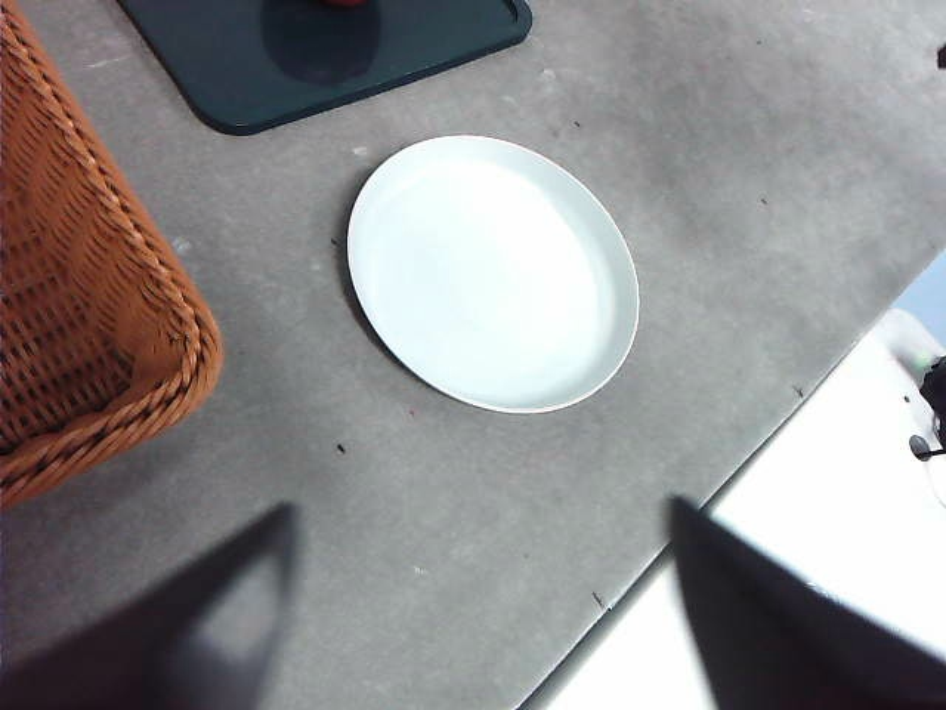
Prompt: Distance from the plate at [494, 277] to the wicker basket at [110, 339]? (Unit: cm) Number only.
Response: 21.2

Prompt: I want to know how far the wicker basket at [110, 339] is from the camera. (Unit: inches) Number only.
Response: 12.4

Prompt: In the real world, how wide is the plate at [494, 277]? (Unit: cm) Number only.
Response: 18.9

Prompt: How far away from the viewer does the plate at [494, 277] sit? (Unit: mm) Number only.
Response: 417

